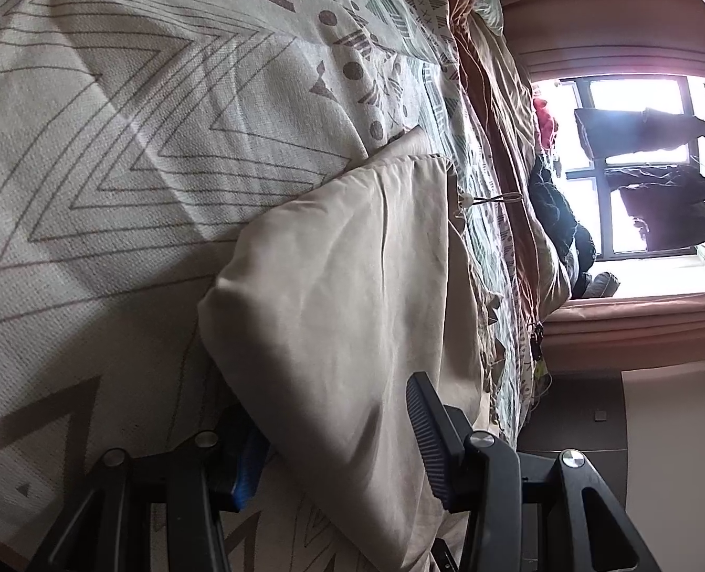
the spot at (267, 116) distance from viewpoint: 11.9 cm
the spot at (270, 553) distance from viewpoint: 9.8 cm
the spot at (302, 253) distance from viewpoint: 9.6 cm
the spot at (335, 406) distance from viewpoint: 9.2 cm
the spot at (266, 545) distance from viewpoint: 9.8 cm
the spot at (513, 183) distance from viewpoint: 80.9 cm
